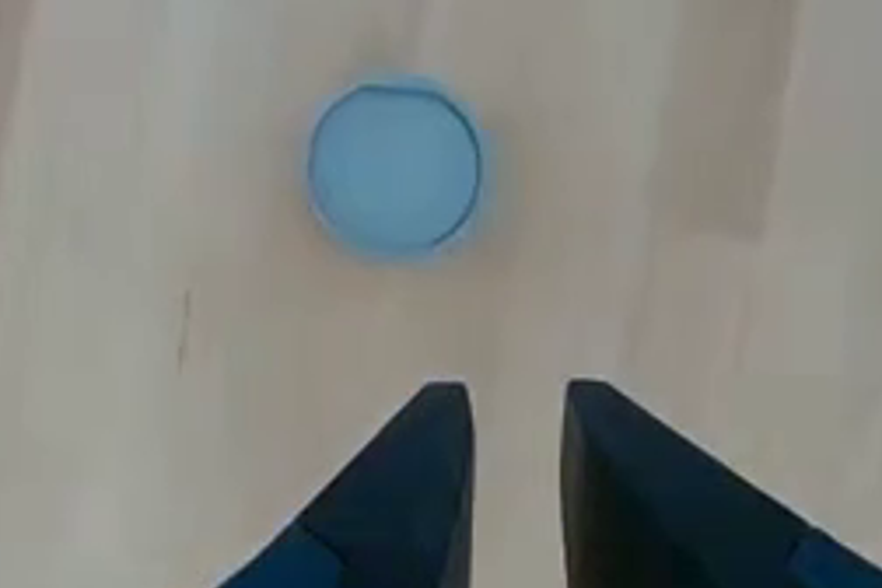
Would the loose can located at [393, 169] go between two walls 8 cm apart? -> Yes.
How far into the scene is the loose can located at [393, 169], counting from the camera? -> Around 39.3 cm.
